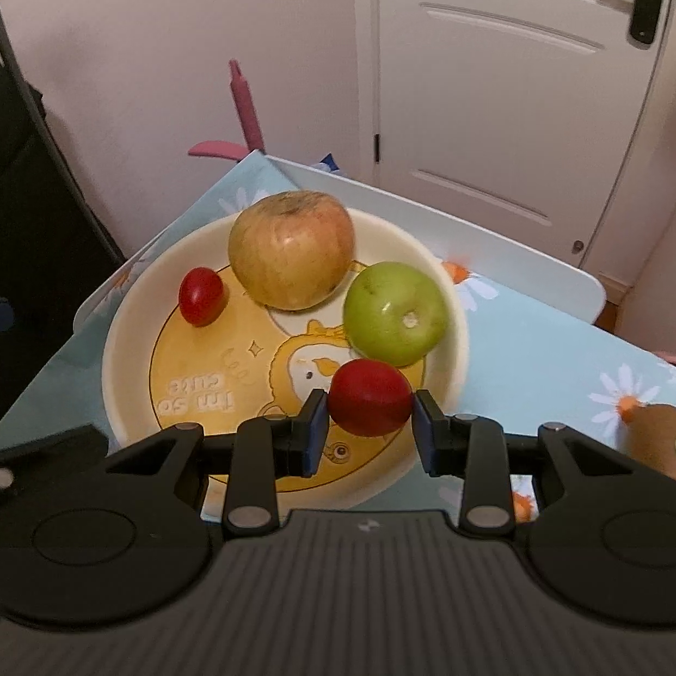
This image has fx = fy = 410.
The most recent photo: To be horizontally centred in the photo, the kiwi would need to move left.
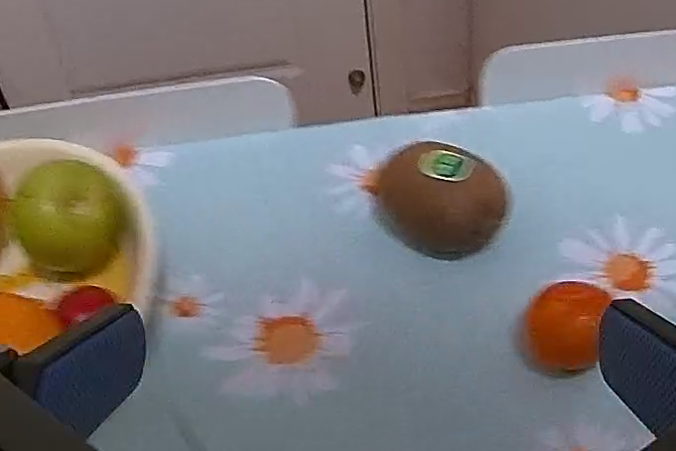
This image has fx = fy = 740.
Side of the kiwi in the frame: right.
